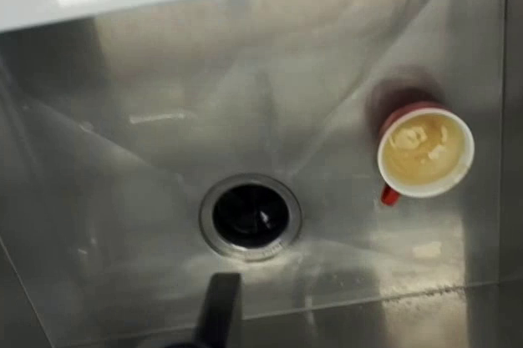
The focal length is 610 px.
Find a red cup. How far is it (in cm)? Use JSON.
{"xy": [426, 149], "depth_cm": 62.2}
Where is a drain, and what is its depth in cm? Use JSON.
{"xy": [250, 217], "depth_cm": 70.4}
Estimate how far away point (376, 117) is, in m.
0.643
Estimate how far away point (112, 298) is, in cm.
75.4
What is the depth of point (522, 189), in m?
0.644
